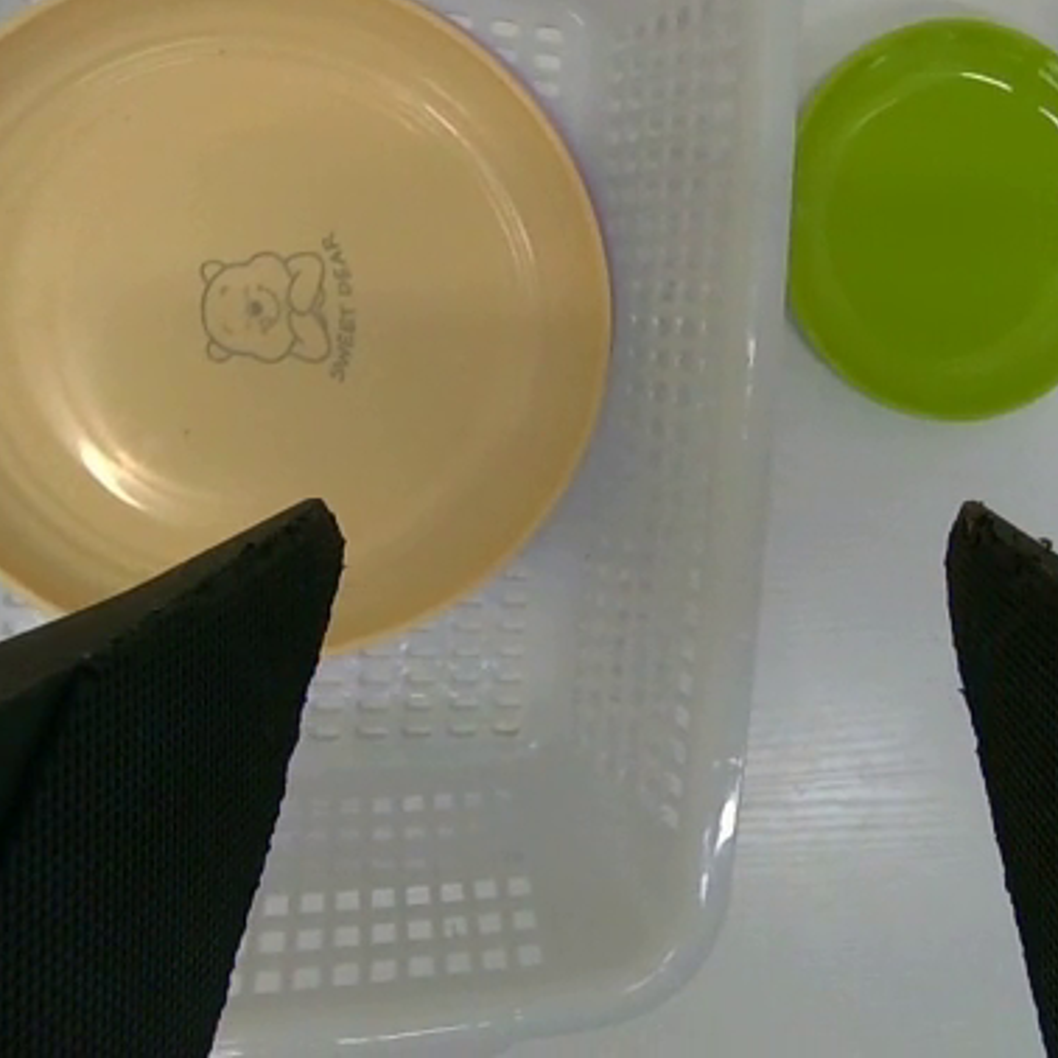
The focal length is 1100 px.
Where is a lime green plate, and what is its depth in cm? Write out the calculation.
Pixel: (964, 211)
Edge pixels: (952, 418), (974, 24)
Size in the image = sqrt((974 - 952)^2 + (418 - 24)^2) = 395 px
Actual size ≈ 15.0 cm
Distance = focal length * actual size / size in the image = 1100 * 15.0 / 395 = 41.8 cm
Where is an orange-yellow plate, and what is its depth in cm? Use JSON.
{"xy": [228, 244], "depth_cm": 31.9}
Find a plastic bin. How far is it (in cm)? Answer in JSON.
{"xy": [502, 855], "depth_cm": 35.5}
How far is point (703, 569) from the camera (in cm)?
30.9
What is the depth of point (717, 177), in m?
0.310
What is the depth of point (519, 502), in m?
0.338
